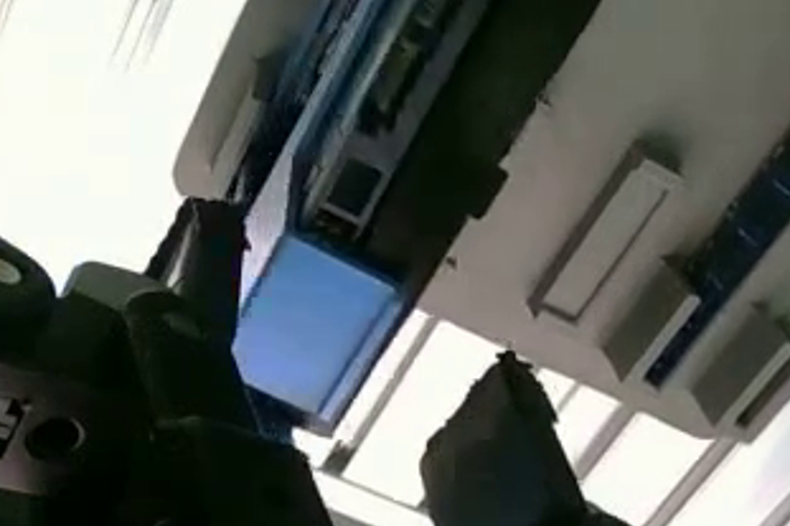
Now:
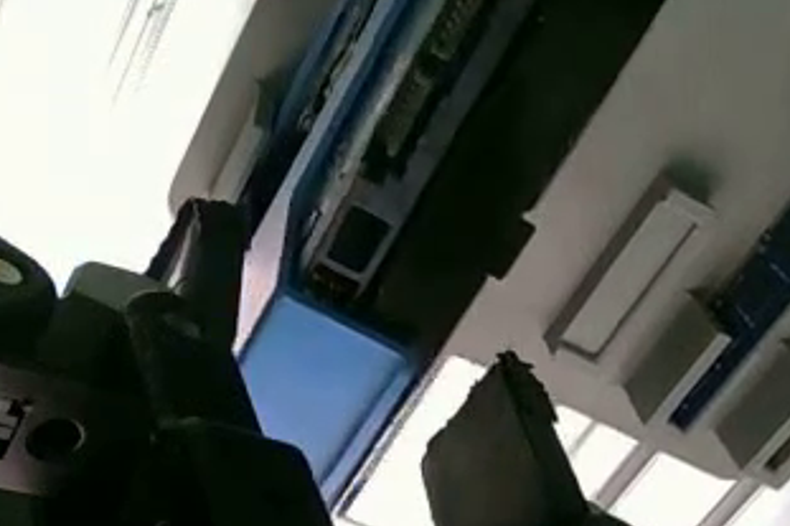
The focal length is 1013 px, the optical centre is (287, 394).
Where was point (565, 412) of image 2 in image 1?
[548, 377]
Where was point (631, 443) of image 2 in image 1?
[612, 404]
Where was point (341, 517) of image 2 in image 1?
[338, 479]
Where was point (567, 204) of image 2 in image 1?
[545, 172]
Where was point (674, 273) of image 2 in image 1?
[648, 239]
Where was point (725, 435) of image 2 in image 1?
[699, 395]
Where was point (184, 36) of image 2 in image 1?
[188, 19]
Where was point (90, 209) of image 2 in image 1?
[100, 184]
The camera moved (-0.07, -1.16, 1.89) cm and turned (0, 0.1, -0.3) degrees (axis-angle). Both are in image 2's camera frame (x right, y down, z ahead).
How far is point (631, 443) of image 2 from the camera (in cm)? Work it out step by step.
In image 1: (612, 404)
Lens distortion: small
Without the rotation = (612, 404) rotated by (0, -0.1, 0.3) degrees = (610, 406)
Shift in y = 406 - 443 = -37 px
Pixels from centre = 406 - 394 = 12 px
Depth = (focal length * move down - pixels from centre * move ahead) / shift = (1013 * (-1.16) - 12 * 1.89) / (-37) = (-1175.08 - 22.68) / (-37) = -1197.76 / (-37) = 32.4 cm
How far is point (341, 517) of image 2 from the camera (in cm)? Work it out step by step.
In image 1: (338, 479)
Lens distortion: small
Without the rotation = (338, 479) rotated by (0, -0.1, 0.3) degrees = (336, 479)
Shift in y = 479 - 517 = -38 px
Pixels from centre = 479 - 394 = 85 px
Depth = (focal length * move down - pixels from centre * move ahead) / shift = (1013 * (-1.16) - 85 * 1.89) / (-38) = (-1175.08 - 160.65) / (-38) = -1335.73 / (-38) = 35.2 cm
